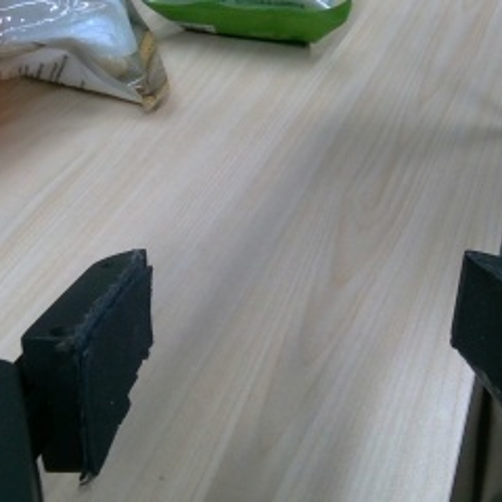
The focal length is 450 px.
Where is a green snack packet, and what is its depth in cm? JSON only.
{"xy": [270, 19], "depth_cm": 30.1}
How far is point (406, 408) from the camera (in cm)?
18.2
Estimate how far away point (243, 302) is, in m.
0.21
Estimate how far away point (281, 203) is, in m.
0.24
